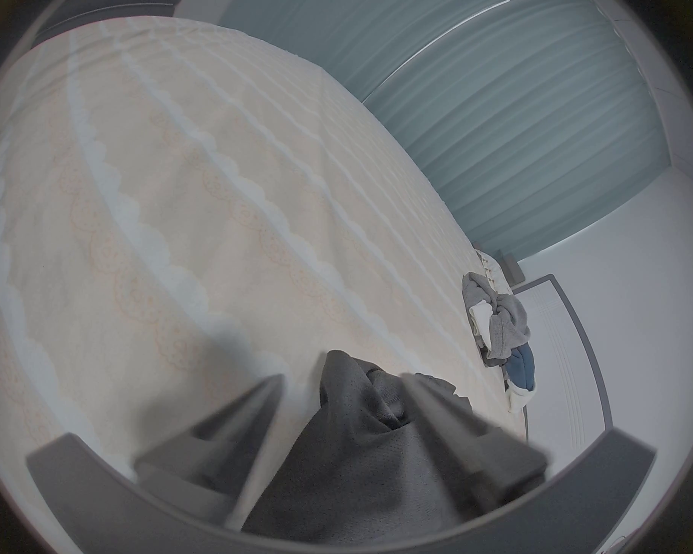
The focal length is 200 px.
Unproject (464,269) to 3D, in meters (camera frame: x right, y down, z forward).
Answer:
(0.368, -0.025, 0.558)

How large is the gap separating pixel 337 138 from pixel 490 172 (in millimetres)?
1362

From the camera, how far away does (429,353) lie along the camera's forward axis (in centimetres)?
19.9

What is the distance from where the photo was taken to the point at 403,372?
157 millimetres

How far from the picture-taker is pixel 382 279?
0.190 m

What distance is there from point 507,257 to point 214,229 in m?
1.934

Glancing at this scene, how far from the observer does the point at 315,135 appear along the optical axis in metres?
0.233

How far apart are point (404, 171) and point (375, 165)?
27.4 cm

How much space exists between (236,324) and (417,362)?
164mm

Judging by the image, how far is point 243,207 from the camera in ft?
0.371

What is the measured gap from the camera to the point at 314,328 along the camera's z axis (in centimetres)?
11.6

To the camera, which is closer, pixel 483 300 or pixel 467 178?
pixel 483 300

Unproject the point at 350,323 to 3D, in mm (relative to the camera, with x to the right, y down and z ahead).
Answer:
(3, 33, 138)

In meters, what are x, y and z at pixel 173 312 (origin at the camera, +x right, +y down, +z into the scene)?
(-0.075, 0.015, 0.067)

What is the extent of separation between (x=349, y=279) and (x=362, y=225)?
79 mm

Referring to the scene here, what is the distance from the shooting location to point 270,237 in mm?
120

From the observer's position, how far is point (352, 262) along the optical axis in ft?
0.550

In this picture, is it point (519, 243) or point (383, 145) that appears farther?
point (519, 243)

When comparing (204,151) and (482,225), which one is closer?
(204,151)

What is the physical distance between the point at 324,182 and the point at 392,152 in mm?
565

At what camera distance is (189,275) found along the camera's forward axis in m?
0.077

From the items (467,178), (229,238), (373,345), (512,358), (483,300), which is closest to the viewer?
(229,238)

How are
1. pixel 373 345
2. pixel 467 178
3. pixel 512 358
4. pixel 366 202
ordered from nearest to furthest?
pixel 373 345, pixel 366 202, pixel 512 358, pixel 467 178
